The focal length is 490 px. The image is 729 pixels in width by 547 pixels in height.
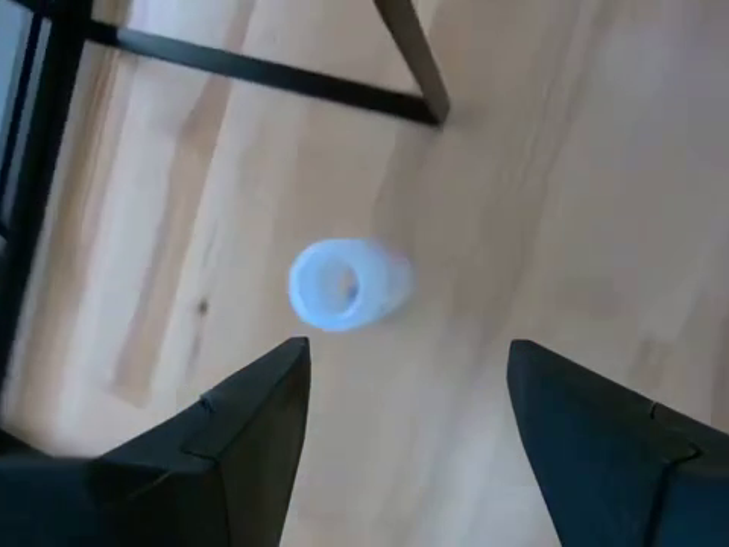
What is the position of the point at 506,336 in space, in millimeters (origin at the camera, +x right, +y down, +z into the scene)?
(63, 28, 216)

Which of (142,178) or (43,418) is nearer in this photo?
(142,178)

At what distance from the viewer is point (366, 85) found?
231 mm

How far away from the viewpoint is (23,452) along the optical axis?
294mm

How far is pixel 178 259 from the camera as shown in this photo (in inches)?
10.41

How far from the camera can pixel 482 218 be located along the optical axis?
0.715 ft

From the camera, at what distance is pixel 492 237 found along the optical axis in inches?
8.54

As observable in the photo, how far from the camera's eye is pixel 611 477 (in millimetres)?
69

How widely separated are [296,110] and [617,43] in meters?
0.14

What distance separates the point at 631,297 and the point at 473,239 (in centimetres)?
6.9

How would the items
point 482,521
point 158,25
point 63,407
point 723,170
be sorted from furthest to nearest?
point 63,407 > point 158,25 > point 482,521 > point 723,170

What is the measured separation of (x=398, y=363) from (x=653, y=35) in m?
0.17

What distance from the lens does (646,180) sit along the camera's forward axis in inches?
7.81

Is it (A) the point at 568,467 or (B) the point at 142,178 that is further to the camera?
(B) the point at 142,178

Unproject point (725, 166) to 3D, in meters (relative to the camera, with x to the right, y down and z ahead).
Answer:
(0.142, -0.042, 0.190)

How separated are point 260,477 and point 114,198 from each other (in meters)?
0.25

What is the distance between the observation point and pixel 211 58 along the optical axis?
0.26 meters

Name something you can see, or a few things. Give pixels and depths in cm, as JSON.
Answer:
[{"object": "whitish bottle", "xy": [348, 284], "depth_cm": 23.7}]
